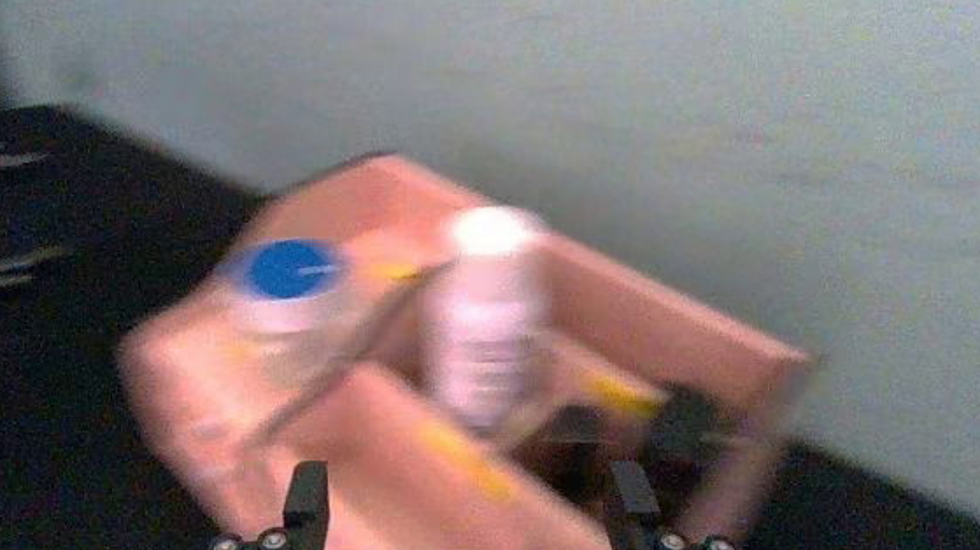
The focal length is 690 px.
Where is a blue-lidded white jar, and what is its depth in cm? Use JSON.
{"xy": [290, 282], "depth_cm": 32.5}
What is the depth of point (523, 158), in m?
0.465
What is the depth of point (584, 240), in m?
0.467
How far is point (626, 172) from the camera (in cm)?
42.2
